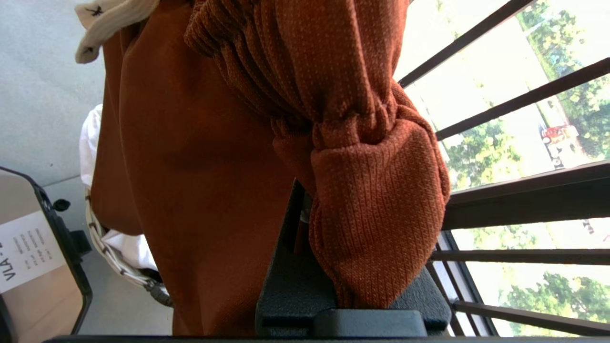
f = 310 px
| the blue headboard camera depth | No blue headboard visible |
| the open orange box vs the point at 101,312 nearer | Not in this picture |
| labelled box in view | Yes |
